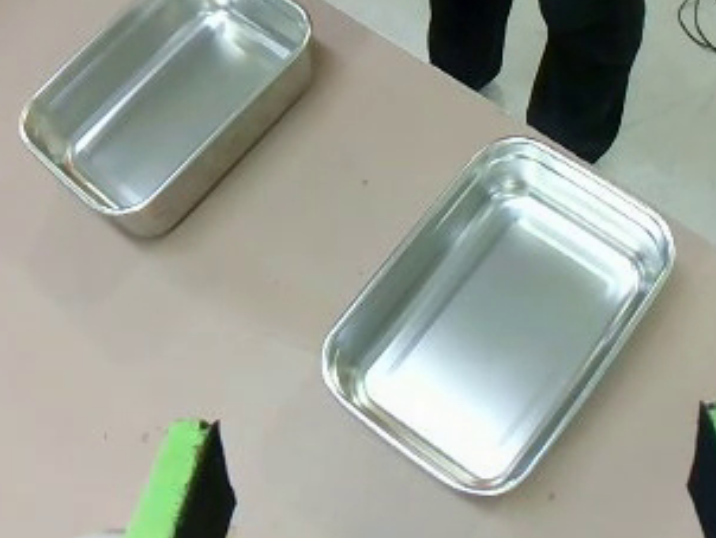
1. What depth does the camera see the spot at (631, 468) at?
That's 0.456 metres.
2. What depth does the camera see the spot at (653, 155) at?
That's 1.499 metres.
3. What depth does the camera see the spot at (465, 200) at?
That's 0.488 metres.
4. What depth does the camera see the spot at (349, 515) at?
That's 0.468 metres.
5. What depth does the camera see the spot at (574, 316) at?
That's 0.494 metres.
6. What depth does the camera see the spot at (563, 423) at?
That's 0.426 metres.
